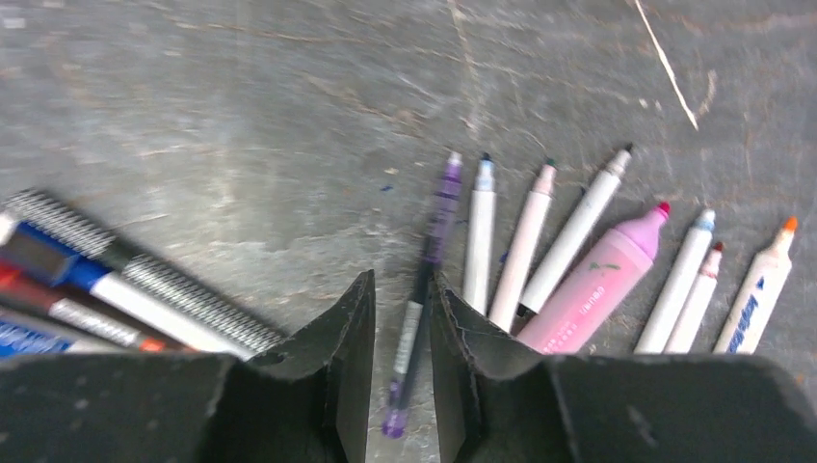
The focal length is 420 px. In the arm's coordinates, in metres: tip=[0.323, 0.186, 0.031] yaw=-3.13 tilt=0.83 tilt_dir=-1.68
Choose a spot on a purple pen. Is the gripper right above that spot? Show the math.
Purple pen: at (440, 226)
Going straight down, the gripper lands at: (395, 269)
Offset right in the picture ≈ 0.019 m
Offset up in the picture ≈ 0.018 m
Picture right, in the arm's axes = (cos(yaw), sin(yaw)) = (cos(-3.13), sin(-3.13)) = (-1.000, -0.012)
Picture up, in the arm's axes = (-sin(yaw), cos(yaw)) = (0.012, -1.000)
Move = offset right · picture right + offset up · picture up = 0.019 · (-1.000, -0.012) + 0.018 · (0.012, -1.000) = (-0.019, -0.018) m
New position = tip + move = (0.323, 0.186) + (-0.019, -0.018) = (0.304, 0.168) m
Length of the move = √((-0.019)² + (-0.018)²) = 0.026 m
Lined up (within 0.02 m)? 0.026 ≥ 0.02, so no
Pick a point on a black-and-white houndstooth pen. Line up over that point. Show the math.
Black-and-white houndstooth pen: at (32, 204)
Going straight down, the gripper lands at: (395, 269)
Offset right in the picture ≈ -0.136 m
Offset up in the picture ≈ 0.027 m
Picture right, in the arm's axes = (cos(yaw), sin(yaw)) = (cos(-3.13), sin(-3.13)) = (-1.000, -0.012)
Picture up, in the arm's axes = (-sin(yaw), cos(yaw)) = (0.012, -1.000)
Move = offset right · picture right + offset up · picture up = -0.136 · (-1.000, -0.012) + 0.027 · (0.012, -1.000) = (0.136, -0.025) m
New position = tip + move = (0.323, 0.186) + (0.136, -0.025) = (0.459, 0.161) m
Length of the move = √(0.136² + (-0.025)²) = 0.138 m
Lined up already (within 0.02 m)? 0.138 ≥ 0.02, so no
